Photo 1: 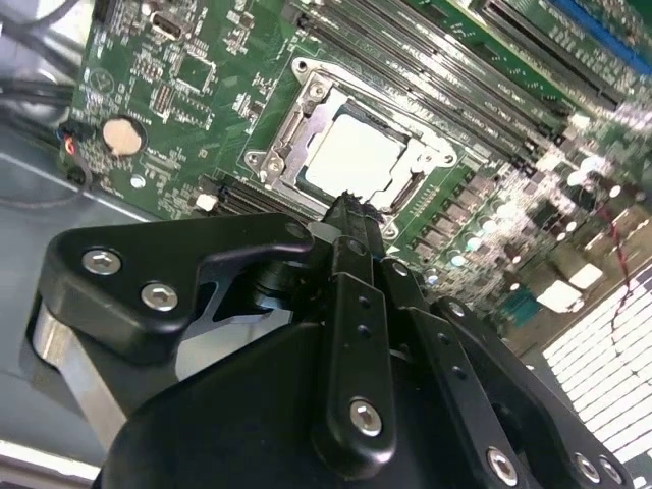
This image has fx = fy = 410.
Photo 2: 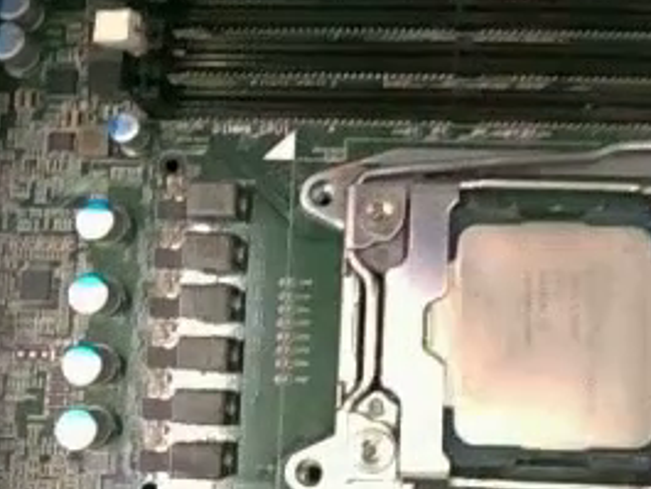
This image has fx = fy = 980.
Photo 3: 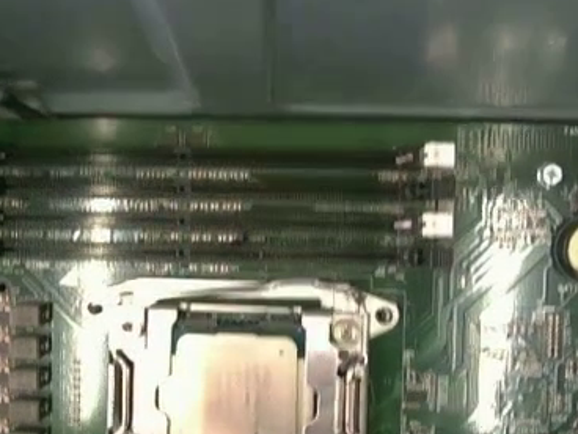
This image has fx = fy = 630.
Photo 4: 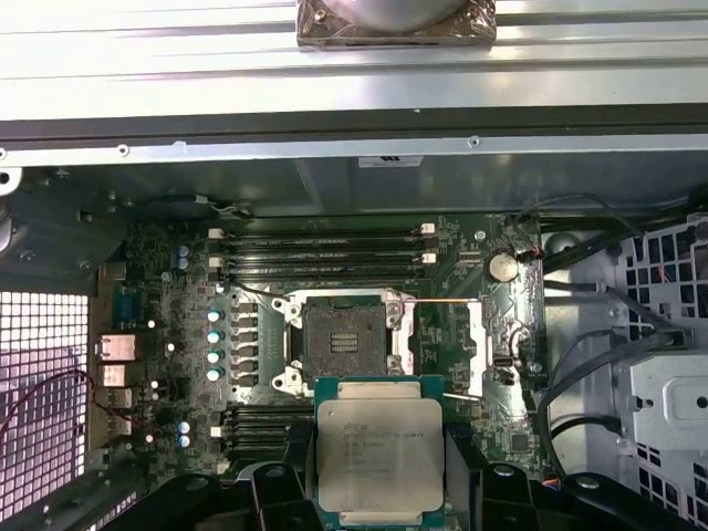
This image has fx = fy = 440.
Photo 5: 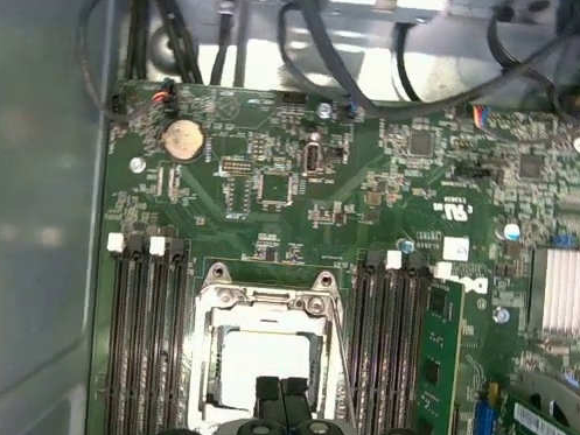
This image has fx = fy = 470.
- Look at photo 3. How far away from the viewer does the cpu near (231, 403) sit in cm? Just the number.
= 19.2
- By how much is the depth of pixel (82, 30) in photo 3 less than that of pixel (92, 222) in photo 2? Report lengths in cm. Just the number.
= 6.4
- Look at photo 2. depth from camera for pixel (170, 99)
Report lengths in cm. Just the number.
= 20.3
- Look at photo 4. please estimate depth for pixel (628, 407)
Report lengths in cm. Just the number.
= 23.1
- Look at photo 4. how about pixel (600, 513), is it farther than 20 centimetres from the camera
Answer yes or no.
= No.
